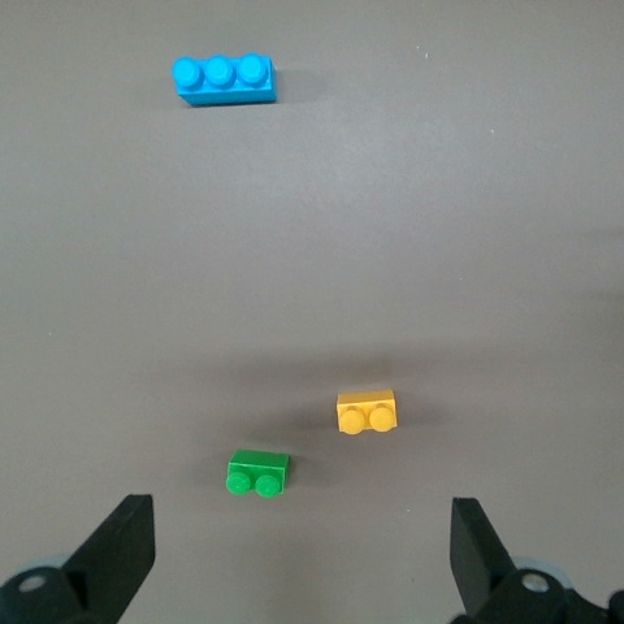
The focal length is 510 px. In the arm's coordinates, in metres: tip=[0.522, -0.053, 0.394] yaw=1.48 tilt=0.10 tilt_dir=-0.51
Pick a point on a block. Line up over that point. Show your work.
Block: pixel (216, 81)
Going straight down, the gripper lands at: (341, 311)
Error right in the image ~ -0.112 m
Error up in the image ~ 0.230 m
Image right, in the arm's axes = (cos(yaw), sin(yaw)) = (cos(1.48), sin(1.48)) = (0.091, 0.996)
Image up, in the arm's axes = (-sin(yaw), cos(yaw)) = (-0.996, 0.091)
Move = error right * image right + error up * image up = -0.112 * (0.091, 0.996) + 0.230 * (-0.996, 0.091) = (-0.239, -0.091) m
Goal = tip + move = (0.522, -0.053) + (-0.239, -0.091) = (0.283, -0.144) m
Length of the move = sqrt((-0.239)**2 + (-0.091)**2) = 0.256 m
Already lined up (within 0.02 m)? 0.256 >= 0.02, so no
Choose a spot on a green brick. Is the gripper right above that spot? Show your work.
Green brick: pixel (259, 471)
Going straight down, the gripper lands at: (341, 311)
Error right in the image ~ -0.089 m
Error up in the image ~ -0.162 m
Image right, in the arm's axes = (cos(yaw), sin(yaw)) = (cos(1.48), sin(1.48)) = (0.091, 0.996)
Image up, in the arm's axes = (-sin(yaw), cos(yaw)) = (-0.996, 0.091)
Move = error right * image right + error up * image up = -0.089 * (0.091, 0.996) + (-0.162) * (-0.996, 0.091) = (0.153, -0.103) m
Goal = tip + move = (0.522, -0.053) + (0.153, -0.103) = (0.675, -0.156) m
Length of the move = sqrt(0.153**2 + (-0.103)**2) = 0.184 m
Lined up (within 0.02 m)? 0.184 >= 0.02, so no
